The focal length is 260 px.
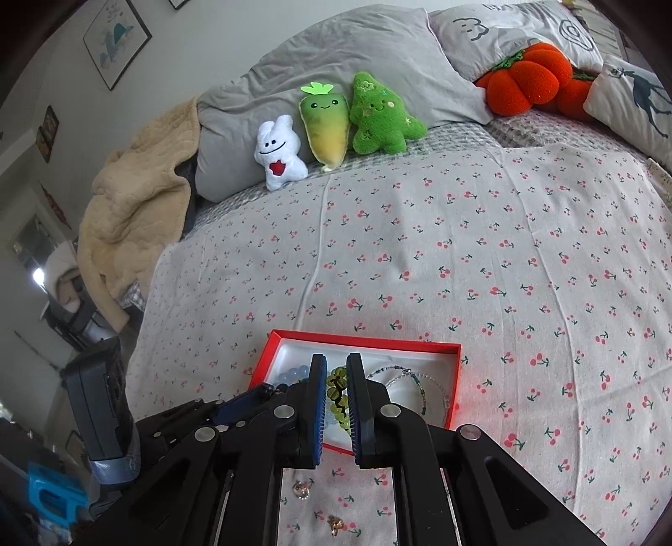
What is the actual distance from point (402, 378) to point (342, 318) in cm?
11.4

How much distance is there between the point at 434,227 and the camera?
0.305 m

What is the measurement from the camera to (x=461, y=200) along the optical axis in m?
0.301

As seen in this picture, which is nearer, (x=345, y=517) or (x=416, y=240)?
(x=345, y=517)

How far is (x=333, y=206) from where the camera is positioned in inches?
15.37

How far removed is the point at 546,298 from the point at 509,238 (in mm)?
94

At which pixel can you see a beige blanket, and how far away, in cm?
(133, 210), 68.3 cm

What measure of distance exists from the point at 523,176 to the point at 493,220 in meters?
0.111

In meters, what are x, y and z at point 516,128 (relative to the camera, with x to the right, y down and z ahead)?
(0.412, -0.384, 0.394)

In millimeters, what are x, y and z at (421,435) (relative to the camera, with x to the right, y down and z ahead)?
(24, 41, 65)

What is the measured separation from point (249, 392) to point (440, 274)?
229 millimetres

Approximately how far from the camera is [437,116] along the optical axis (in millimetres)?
484

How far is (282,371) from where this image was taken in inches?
9.41

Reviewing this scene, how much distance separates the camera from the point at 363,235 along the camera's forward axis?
34.7 cm

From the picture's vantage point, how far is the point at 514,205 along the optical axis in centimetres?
26.6

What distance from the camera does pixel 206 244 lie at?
0.510 metres

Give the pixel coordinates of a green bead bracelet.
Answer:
(337, 392)

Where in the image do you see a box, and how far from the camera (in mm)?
(435, 414), 160 mm

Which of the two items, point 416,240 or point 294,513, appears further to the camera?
point 416,240

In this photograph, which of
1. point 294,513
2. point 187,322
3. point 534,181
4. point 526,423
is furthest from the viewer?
point 187,322
